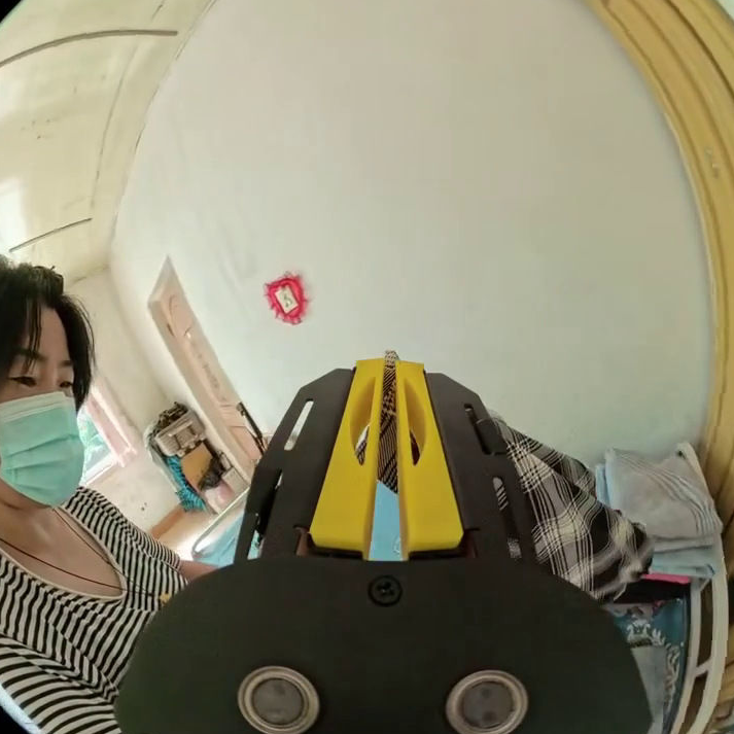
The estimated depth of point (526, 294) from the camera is fifty-nine centimetres.
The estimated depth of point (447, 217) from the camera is sixty-two centimetres.
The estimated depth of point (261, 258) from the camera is one hundred nine centimetres.
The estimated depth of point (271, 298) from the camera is one hundred seventeen centimetres.
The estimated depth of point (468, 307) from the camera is seventy centimetres.
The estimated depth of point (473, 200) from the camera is fifty-six centimetres.
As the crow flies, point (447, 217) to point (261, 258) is seventy-eight centimetres.
